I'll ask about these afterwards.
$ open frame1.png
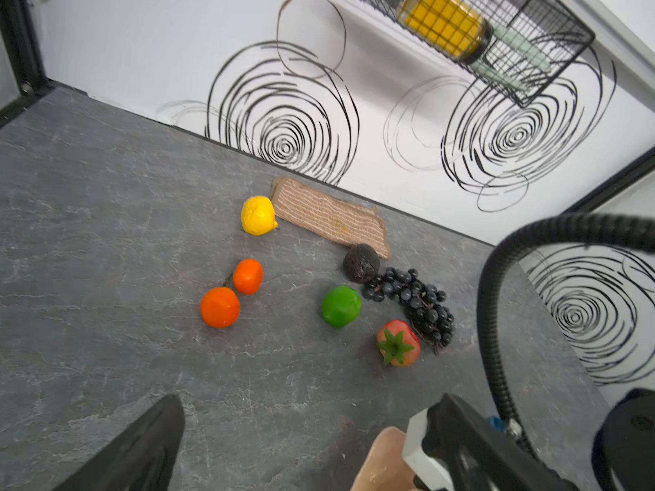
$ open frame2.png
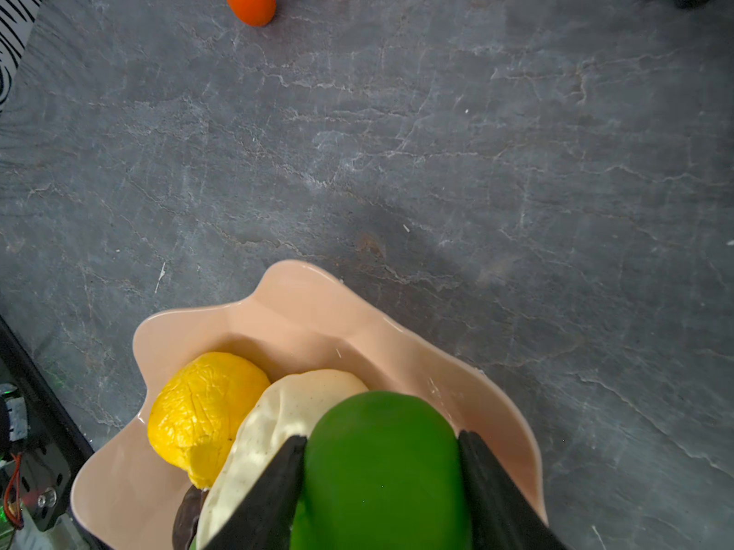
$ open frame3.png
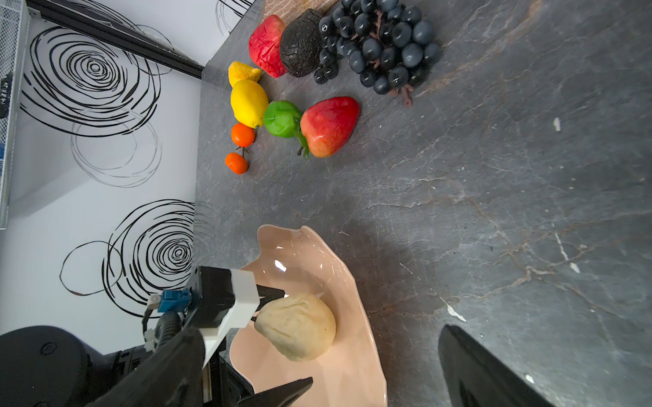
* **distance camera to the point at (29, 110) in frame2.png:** 0.350m
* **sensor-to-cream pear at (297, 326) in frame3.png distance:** 0.256m
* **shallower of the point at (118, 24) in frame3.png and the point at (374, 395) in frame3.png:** The point at (374, 395) in frame3.png
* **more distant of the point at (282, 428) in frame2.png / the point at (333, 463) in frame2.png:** The point at (282, 428) in frame2.png
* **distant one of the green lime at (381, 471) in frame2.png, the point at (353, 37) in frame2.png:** The point at (353, 37) in frame2.png
